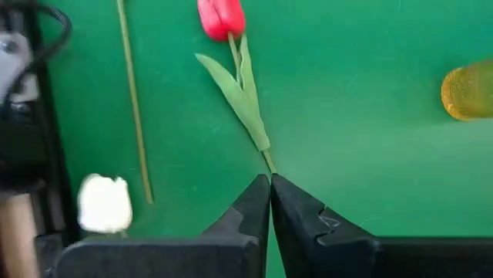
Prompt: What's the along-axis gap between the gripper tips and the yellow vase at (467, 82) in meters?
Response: Approximately 0.165 m

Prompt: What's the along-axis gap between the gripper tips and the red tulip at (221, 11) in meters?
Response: Approximately 0.144 m

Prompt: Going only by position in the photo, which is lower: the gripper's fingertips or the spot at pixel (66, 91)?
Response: The gripper's fingertips

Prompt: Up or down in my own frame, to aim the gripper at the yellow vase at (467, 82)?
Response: Up

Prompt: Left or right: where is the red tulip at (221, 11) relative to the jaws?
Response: Left

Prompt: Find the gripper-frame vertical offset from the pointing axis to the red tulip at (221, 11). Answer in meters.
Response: Up: 0.087 m

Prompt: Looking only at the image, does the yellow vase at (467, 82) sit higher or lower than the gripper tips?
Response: Higher

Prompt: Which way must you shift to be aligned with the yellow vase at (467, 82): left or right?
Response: Right

